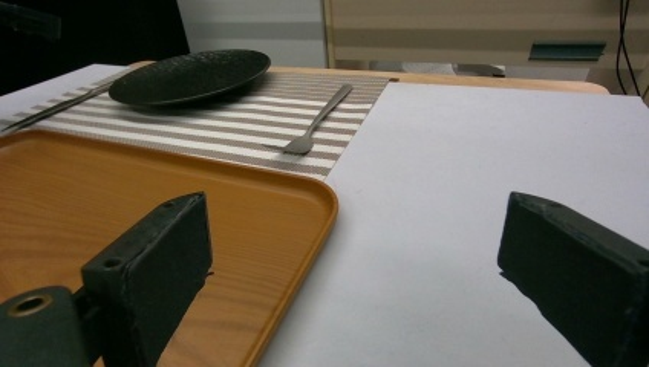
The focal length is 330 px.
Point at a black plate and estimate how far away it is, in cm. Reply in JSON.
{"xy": [192, 77], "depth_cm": 46.9}
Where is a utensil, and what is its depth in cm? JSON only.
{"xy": [300, 146], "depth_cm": 29.9}
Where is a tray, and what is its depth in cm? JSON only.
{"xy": [81, 185], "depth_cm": 27.1}
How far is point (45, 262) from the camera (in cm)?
20.3
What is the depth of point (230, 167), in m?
0.261
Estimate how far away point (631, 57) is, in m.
1.097
